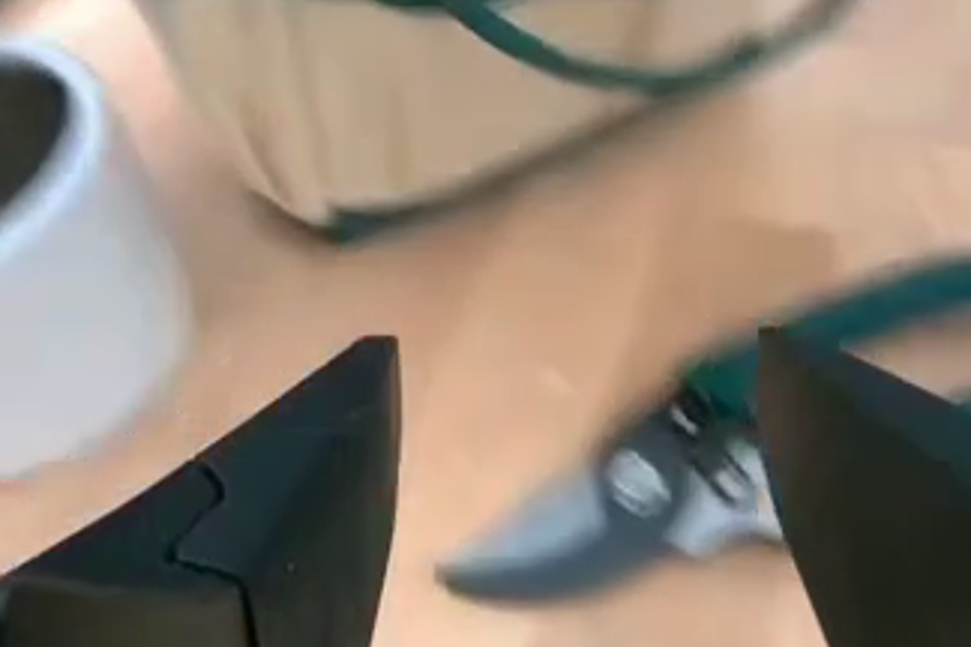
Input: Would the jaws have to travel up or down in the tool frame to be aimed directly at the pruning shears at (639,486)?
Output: down
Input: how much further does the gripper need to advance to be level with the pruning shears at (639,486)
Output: 0.087 meters
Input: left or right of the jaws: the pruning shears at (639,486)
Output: right
